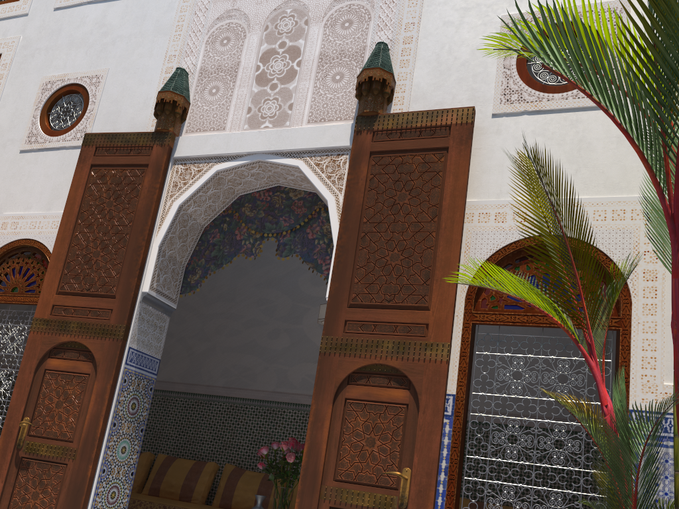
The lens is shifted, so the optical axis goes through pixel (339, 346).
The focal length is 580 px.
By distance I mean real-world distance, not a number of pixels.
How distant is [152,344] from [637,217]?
2.44 metres

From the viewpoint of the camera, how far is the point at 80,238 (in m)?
3.19

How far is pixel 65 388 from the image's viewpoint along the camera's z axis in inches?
117

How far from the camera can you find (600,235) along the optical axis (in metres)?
2.39

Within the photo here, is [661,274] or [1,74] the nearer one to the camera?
[661,274]

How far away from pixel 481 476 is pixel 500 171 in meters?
2.62

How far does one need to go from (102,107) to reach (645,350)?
331cm

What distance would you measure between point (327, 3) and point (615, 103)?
2.31 m

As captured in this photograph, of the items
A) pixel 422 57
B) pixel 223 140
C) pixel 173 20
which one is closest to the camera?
pixel 422 57

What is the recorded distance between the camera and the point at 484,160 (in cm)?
265

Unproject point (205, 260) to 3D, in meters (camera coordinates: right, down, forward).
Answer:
(-0.77, -0.50, 3.35)

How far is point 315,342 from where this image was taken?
17.2 feet

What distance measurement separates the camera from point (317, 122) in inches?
118

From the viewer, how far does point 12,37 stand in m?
4.05

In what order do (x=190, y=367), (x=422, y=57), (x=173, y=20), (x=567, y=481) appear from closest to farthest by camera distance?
1. (x=422, y=57)
2. (x=173, y=20)
3. (x=567, y=481)
4. (x=190, y=367)

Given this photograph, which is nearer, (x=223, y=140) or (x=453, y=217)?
(x=453, y=217)

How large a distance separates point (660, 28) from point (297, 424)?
416 centimetres

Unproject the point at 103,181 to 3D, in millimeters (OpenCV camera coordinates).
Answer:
(-1327, -923, 3260)

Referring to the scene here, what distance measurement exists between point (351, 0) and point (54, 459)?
9.41 feet

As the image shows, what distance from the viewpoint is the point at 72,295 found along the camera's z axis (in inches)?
122

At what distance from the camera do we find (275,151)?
3.04 metres

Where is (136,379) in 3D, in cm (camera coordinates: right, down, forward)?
(-108, 18, 307)

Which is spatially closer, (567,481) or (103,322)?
(103,322)
